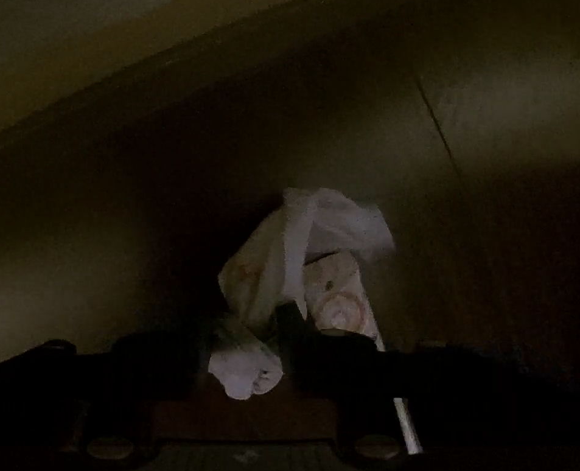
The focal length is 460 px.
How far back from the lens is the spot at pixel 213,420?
About 18.4 centimeters
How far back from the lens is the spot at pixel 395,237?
About 19.7 centimeters
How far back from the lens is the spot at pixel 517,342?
About 21.7 centimeters
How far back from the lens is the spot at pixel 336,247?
About 18.2 centimeters
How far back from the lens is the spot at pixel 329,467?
About 5.9 centimeters
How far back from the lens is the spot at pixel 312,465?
About 6.0 centimeters
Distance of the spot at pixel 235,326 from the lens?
About 14.1 centimeters
